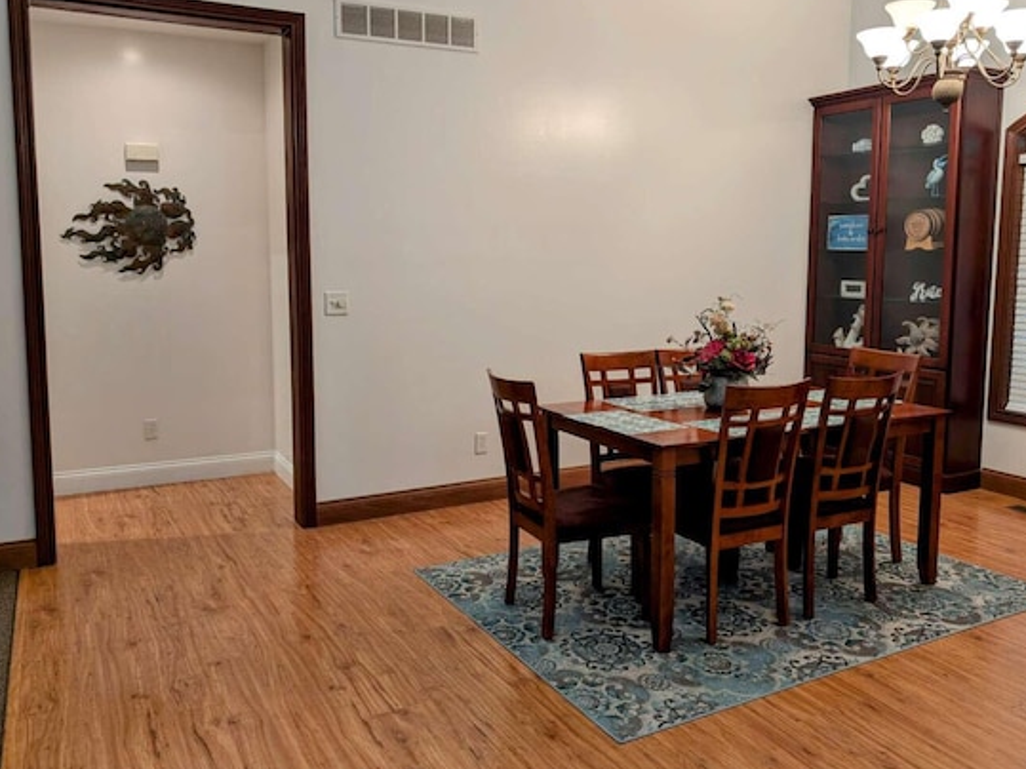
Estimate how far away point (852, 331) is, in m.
5.762
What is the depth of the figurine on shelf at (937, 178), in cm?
519.1
